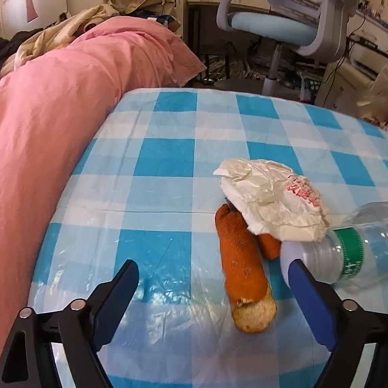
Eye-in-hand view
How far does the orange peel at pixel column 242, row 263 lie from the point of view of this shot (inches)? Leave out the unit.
5.1

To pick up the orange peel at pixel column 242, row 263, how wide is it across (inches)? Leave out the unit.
1.0

